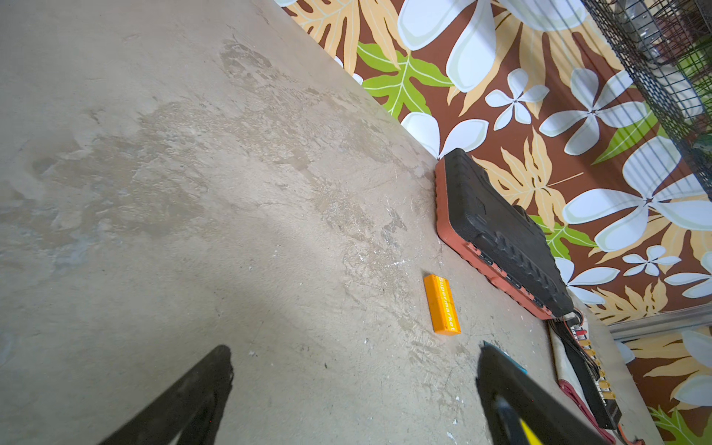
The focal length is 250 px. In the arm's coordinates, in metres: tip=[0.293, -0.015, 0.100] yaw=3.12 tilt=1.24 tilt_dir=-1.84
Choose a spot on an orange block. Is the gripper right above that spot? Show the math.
Orange block: at (441, 304)
Where the gripper would land: (264, 394)
Gap right in the image ≈ 0.170 m
Gap up in the image ≈ 0.084 m
Image right, in the arm's axes = (cos(yaw), sin(yaw)) = (cos(3.12), sin(3.12)) = (-1.000, 0.022)
Image up, in the arm's axes = (-sin(yaw), cos(yaw)) = (-0.022, -1.000)
Move = gap right * image right + gap up * image up = 0.170 * (-1.000, 0.022) + 0.084 * (-0.022, -1.000) = (-0.172, -0.080) m
New position = tip + move = (0.293, -0.015) + (-0.172, -0.080) = (0.121, -0.095) m
Distance to move = sqrt((-0.172)^2 + (-0.080)^2) = 0.190 m
Lined up (within 0.02 m)? 0.190 >= 0.02, so no
